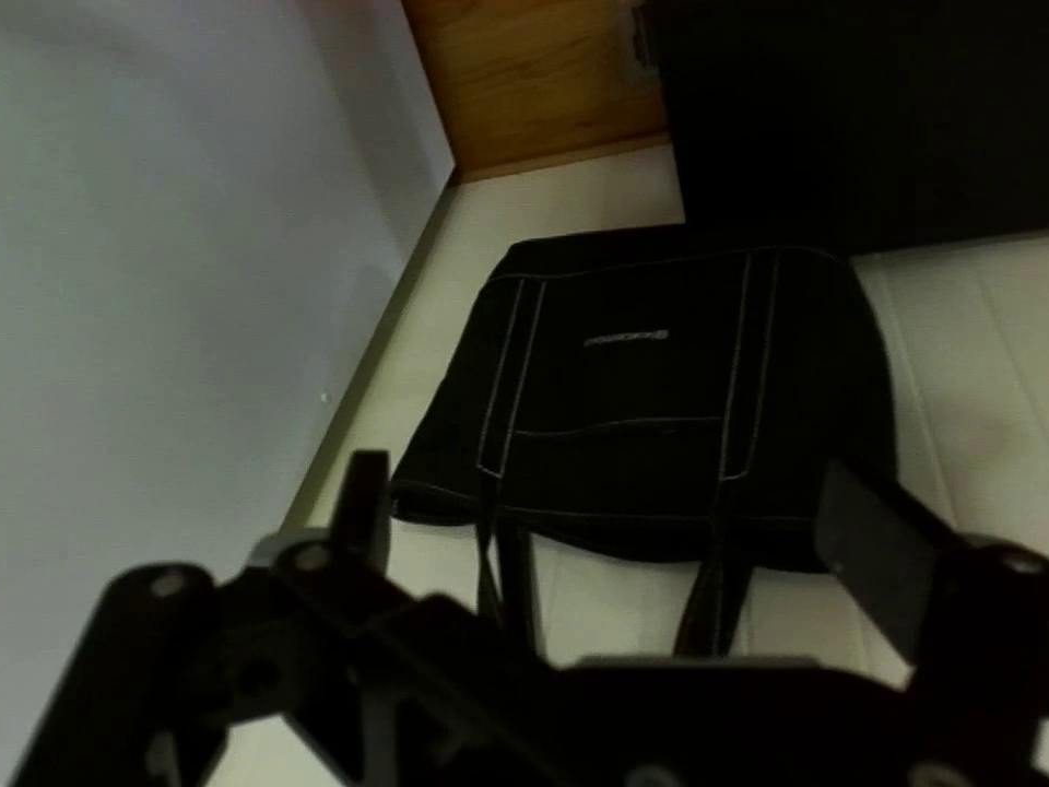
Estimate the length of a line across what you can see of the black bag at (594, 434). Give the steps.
Real size ≈ 42.4 cm
Edges: (420, 425), (895, 452)
Apparent size = √((895 − 420)² + (452 − 425)²) = 476 px
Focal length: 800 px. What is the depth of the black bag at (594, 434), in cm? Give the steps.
Depth = focal length × real size ÷ apparent size = 800 × 42.4 ÷ 476 = 71.3 cm
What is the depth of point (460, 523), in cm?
77.0
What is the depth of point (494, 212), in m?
1.313
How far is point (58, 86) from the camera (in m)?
0.618
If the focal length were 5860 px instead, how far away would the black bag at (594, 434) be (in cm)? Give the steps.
Depth = focal length × real size ÷ apparent size = 5860 × 42.4 ÷ 476 = 522.0 cm
